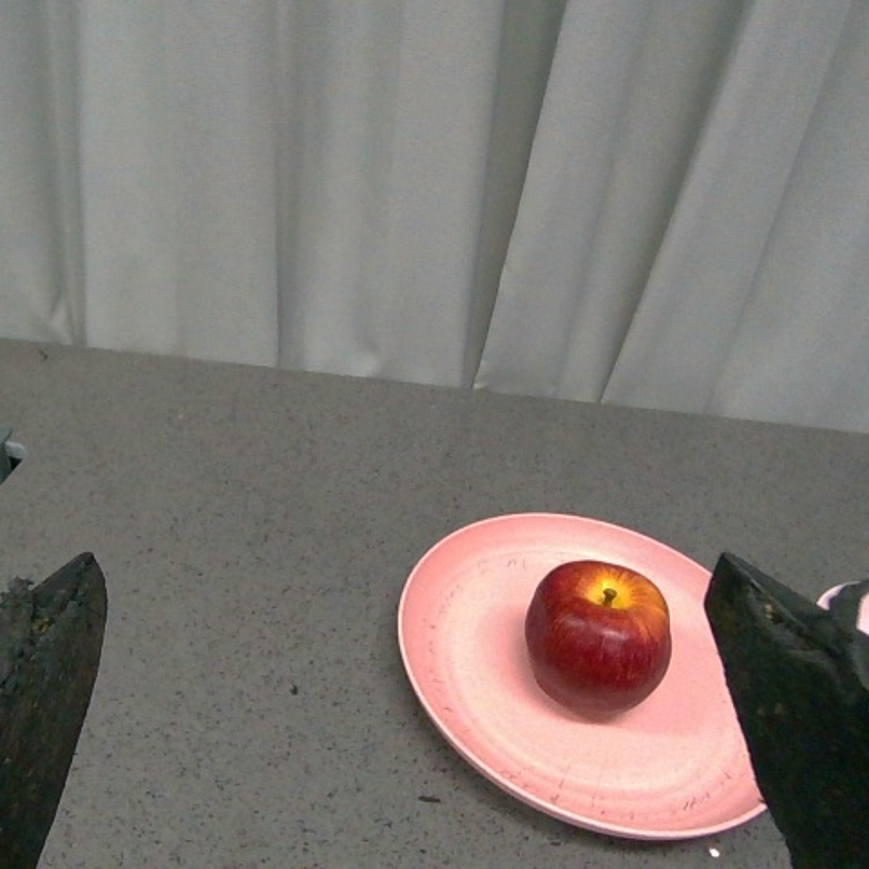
Question: From the camera's view, to which side is the apple displaced from the gripper, right or left?
Answer: right

Question: If the image were rotated by four quarter turns, would the apple sit on the left or right?
Answer: right

